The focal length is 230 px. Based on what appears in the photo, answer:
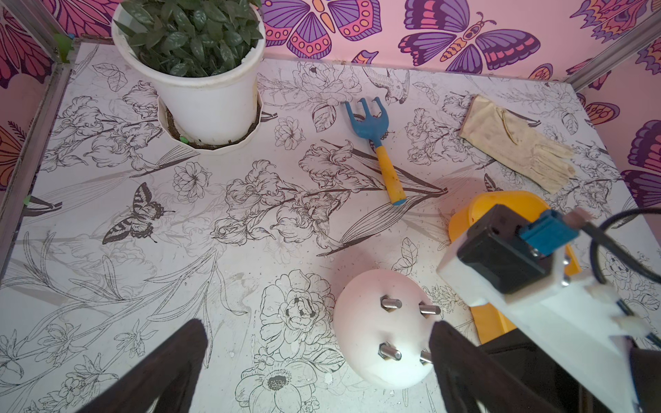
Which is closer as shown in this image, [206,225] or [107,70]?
[206,225]

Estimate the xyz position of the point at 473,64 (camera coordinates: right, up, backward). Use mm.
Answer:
(378, 317, -567)

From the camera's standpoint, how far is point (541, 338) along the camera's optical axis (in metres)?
0.114

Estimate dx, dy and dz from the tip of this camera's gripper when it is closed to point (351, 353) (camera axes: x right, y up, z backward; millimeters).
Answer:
(32, -91, -137)

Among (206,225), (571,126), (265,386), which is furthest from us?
(571,126)

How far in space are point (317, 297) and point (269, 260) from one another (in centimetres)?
8.5

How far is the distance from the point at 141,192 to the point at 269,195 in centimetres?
18.4

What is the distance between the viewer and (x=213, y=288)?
314mm

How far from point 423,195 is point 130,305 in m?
0.465

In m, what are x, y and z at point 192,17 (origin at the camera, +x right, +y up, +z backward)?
(-0.133, 0.183, -0.243)

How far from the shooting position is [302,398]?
0.289 metres

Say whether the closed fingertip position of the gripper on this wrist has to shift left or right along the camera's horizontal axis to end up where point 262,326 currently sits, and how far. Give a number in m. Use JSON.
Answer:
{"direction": "left", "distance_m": 0.076}

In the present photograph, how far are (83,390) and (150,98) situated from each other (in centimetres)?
39.0

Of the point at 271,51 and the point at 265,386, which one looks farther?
the point at 271,51

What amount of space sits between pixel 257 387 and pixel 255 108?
14.75 inches

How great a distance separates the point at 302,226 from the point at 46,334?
12.82 inches

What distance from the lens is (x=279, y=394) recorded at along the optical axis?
28.7cm

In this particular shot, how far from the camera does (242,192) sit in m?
0.366

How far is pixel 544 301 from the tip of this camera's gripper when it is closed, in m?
0.108

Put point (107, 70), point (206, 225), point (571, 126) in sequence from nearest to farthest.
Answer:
point (206, 225), point (107, 70), point (571, 126)

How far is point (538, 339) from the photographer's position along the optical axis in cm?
11.5

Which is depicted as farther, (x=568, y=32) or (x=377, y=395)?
(x=568, y=32)

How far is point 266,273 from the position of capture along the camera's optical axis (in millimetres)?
332

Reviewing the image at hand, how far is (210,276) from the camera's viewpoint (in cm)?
31.8

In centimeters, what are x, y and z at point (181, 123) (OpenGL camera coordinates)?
(-20.3, 11.0, -34.3)

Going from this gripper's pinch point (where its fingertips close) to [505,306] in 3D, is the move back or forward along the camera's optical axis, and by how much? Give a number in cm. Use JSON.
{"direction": "forward", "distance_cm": 2.3}

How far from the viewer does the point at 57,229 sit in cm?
30.7
